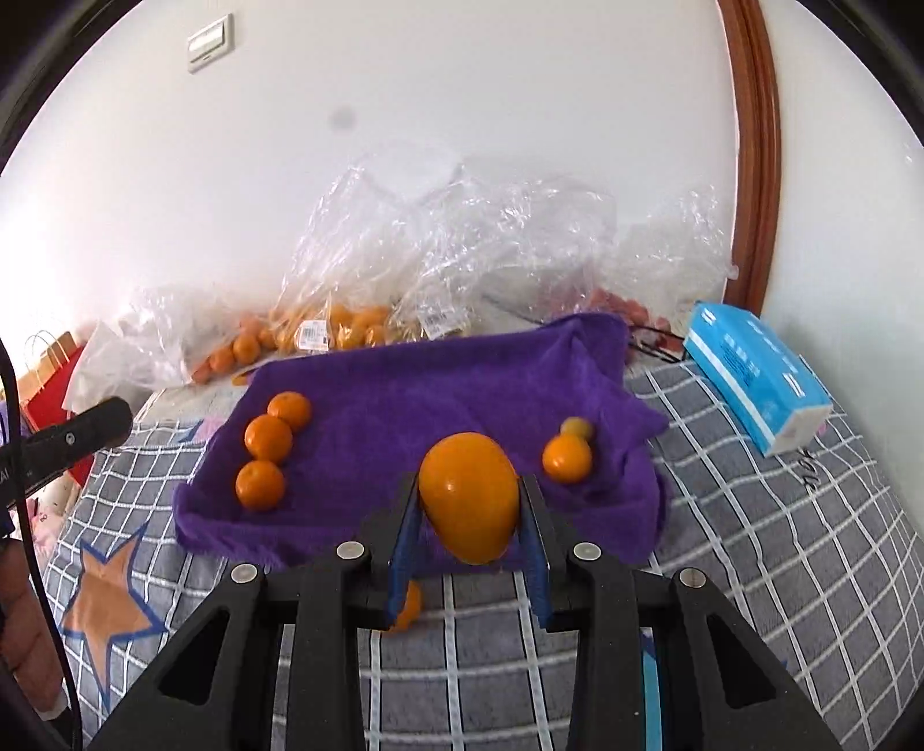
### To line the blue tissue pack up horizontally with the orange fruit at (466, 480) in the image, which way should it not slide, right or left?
right

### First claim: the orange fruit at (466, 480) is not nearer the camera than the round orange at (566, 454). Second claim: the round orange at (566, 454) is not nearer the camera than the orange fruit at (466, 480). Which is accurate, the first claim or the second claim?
the second claim

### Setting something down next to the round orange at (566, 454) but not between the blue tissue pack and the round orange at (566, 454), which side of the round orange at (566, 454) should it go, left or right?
left

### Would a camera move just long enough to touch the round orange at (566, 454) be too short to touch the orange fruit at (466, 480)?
no

